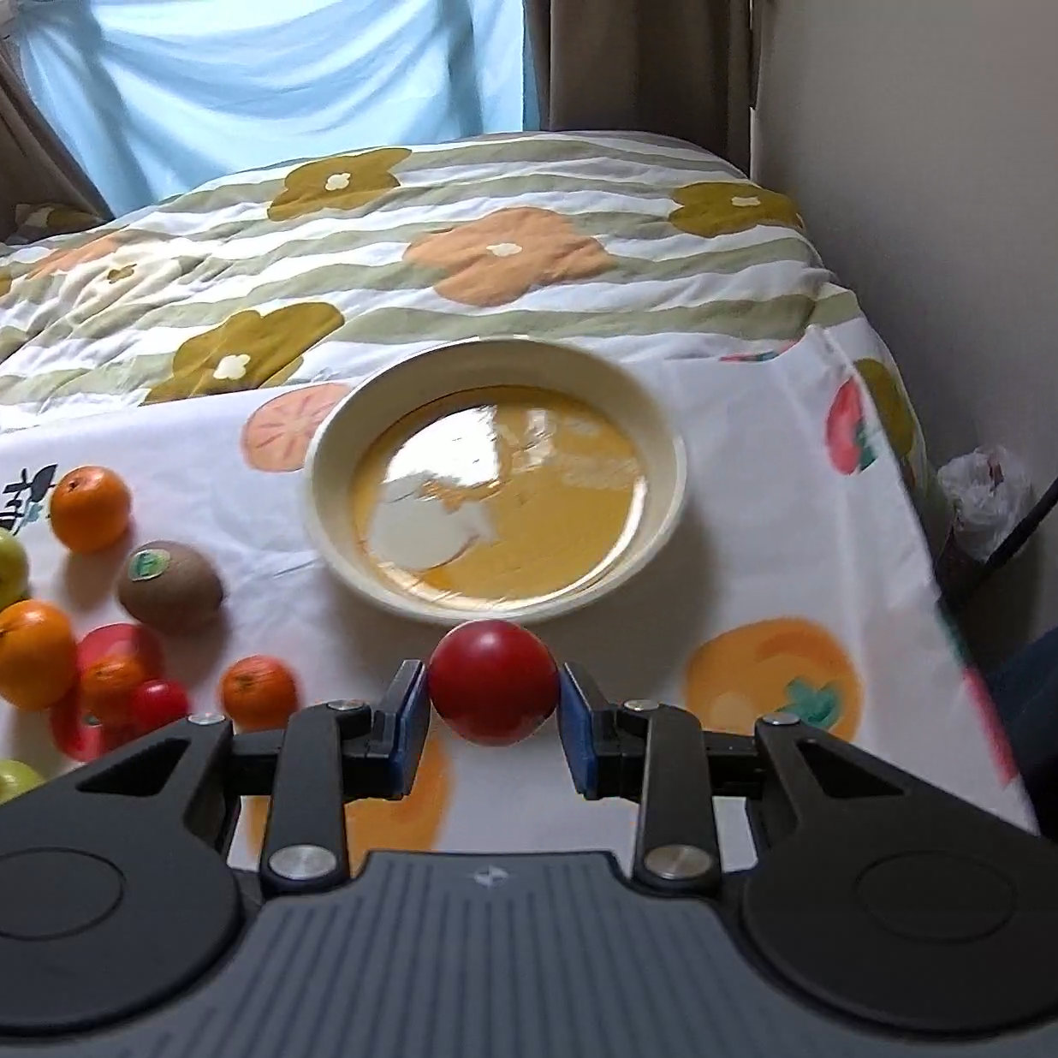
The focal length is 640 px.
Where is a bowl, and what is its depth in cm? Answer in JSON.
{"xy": [477, 365], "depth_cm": 38.5}
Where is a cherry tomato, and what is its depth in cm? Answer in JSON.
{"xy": [490, 674], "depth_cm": 12.7}
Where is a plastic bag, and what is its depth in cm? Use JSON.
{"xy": [985, 484], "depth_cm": 62.6}
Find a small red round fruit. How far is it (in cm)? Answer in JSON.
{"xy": [158, 701], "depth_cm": 26.0}
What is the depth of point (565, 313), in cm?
75.3
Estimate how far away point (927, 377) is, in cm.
79.0
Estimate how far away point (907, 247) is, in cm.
75.9
